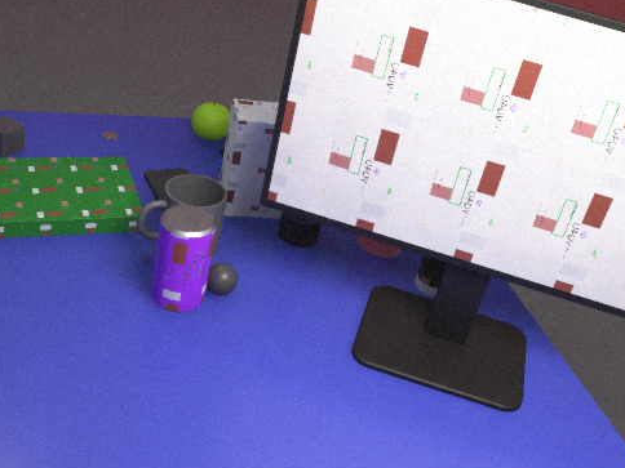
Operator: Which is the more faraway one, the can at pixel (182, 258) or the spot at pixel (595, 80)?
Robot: The can at pixel (182, 258).
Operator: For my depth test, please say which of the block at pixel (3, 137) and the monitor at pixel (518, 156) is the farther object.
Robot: The block.
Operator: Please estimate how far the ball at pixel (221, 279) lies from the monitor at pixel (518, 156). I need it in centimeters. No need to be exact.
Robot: Approx. 40 cm.
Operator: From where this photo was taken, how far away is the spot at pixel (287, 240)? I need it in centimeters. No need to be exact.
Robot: Approx. 123 cm.
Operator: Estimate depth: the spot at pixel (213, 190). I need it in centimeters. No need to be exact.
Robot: Approx. 118 cm.
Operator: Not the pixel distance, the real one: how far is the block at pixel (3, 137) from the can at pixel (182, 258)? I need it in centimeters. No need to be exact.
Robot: Approx. 42 cm.
